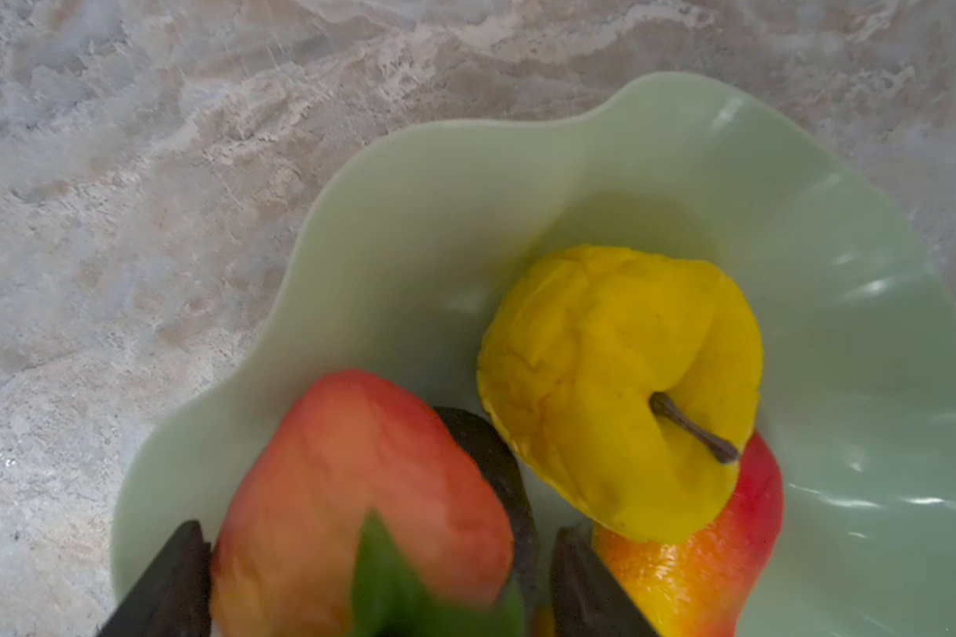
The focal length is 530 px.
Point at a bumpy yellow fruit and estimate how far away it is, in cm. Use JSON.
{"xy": [616, 325], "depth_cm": 12.2}
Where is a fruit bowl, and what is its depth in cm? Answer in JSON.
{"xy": [684, 172], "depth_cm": 13.2}
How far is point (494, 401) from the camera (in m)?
0.137
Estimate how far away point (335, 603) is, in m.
0.073
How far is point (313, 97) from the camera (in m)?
0.159
